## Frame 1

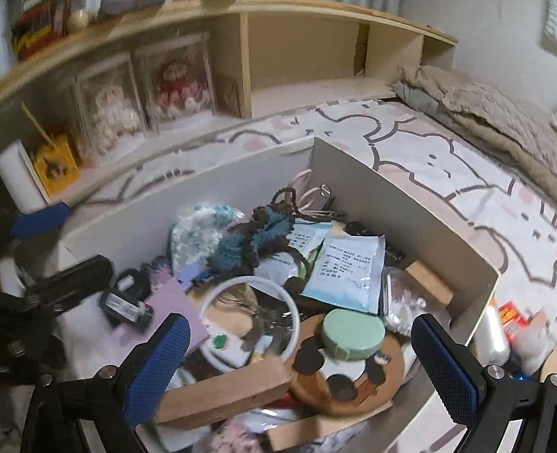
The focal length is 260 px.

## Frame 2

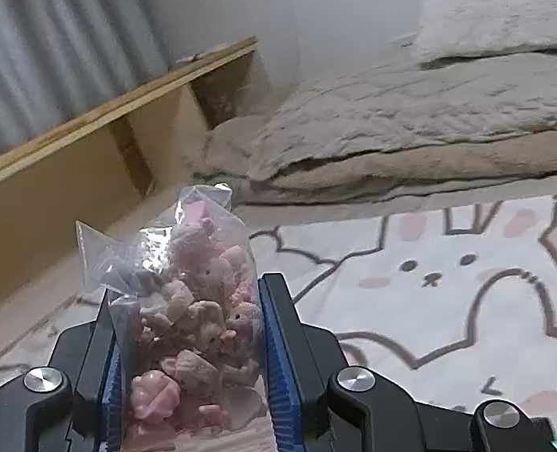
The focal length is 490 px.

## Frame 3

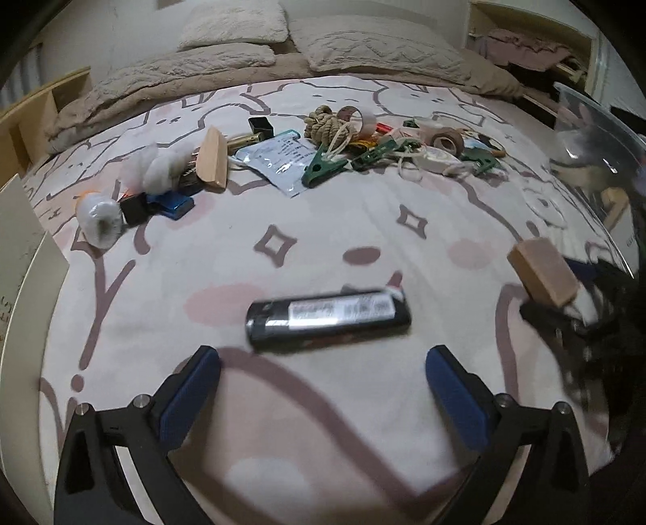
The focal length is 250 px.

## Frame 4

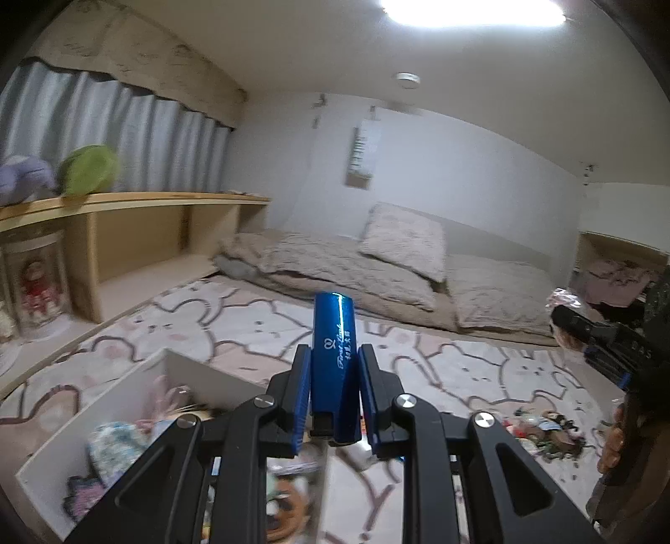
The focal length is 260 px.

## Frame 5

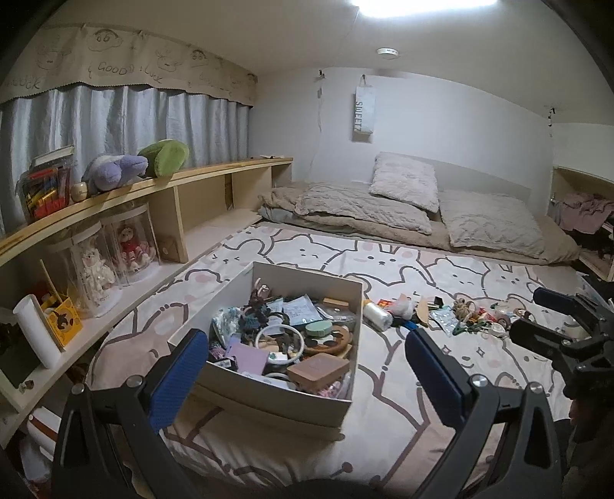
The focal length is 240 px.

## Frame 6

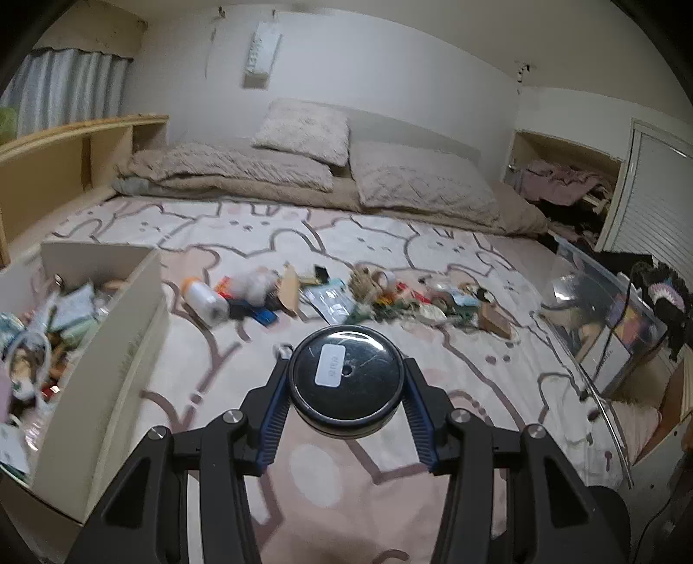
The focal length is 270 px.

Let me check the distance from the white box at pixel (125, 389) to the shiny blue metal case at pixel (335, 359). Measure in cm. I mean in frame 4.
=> ~29 centimeters
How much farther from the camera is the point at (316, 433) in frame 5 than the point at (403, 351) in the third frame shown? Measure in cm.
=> 15 centimeters
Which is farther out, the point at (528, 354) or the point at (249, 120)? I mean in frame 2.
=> the point at (249, 120)
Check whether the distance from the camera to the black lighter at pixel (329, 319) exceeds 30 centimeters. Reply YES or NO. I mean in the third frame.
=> NO
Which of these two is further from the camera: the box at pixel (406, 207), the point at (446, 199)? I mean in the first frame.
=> the point at (446, 199)
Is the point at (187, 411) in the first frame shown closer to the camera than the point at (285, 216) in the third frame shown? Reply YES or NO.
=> YES
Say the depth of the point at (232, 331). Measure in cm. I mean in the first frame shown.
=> ~20 centimeters
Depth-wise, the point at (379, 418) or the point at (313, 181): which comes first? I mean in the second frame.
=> the point at (379, 418)
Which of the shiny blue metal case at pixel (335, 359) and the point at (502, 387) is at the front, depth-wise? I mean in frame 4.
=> the shiny blue metal case at pixel (335, 359)
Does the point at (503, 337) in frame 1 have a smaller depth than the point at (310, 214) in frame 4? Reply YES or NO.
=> YES
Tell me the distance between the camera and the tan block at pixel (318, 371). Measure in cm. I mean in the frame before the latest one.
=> ~29 centimeters
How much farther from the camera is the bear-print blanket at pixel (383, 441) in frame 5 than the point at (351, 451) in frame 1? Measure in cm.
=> 15 centimeters
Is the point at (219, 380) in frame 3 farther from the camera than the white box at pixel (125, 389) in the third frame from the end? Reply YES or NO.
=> NO
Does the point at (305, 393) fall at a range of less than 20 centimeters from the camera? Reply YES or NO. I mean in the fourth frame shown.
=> YES
